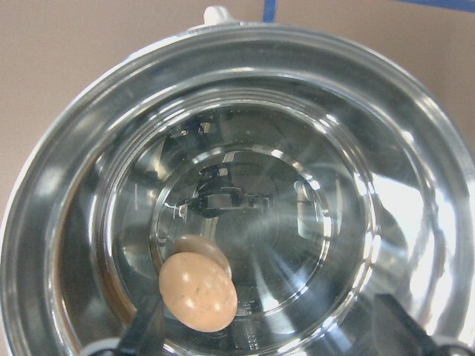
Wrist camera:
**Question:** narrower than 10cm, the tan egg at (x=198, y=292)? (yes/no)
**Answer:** Yes

